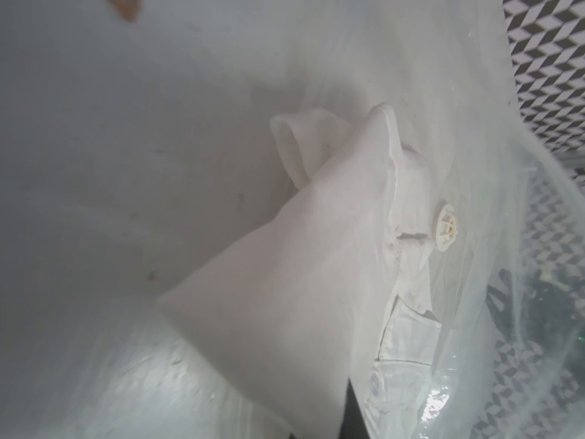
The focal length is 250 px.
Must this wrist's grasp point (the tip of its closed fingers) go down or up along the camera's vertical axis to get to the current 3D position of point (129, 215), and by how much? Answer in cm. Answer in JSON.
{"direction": "up", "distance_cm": 5.4}

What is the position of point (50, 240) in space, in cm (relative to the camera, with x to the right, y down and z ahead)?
(-8.4, 0.7, 8.9)

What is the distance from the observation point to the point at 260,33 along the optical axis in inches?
5.13

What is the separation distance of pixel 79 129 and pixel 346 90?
0.486ft

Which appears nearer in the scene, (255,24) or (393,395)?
(255,24)

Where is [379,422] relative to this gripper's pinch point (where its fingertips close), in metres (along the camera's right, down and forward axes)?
(0.073, 0.117, 0.117)

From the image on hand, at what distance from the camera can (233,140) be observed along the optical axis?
12.7 cm

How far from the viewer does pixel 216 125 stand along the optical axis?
121mm

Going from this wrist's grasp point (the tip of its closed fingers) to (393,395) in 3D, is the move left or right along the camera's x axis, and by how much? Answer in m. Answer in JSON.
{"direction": "right", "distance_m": 0.090}

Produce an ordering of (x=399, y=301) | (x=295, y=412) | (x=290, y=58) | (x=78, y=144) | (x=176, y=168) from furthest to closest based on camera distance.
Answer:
(x=399, y=301) > (x=290, y=58) > (x=176, y=168) > (x=78, y=144) > (x=295, y=412)

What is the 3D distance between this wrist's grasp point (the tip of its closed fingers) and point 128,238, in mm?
85

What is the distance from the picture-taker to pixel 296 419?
0.214ft

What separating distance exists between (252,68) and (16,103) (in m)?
0.090

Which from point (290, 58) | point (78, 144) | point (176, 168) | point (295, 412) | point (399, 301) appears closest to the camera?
point (295, 412)

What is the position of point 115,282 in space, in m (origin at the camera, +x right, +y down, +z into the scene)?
(-0.071, 0.024, 0.102)

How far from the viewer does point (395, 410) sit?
229 mm

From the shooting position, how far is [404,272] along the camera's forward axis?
0.676 ft

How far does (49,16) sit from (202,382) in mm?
153

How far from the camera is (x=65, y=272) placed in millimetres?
92

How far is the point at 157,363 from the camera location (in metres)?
0.115

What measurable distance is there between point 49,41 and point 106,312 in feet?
0.300

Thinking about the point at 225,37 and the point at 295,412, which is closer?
the point at 295,412

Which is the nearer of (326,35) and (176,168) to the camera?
(176,168)

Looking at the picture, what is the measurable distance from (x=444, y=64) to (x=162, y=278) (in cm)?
32.4

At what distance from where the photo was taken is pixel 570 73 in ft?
1.407

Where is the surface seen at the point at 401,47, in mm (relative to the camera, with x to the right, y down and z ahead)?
(94, -138, 209)
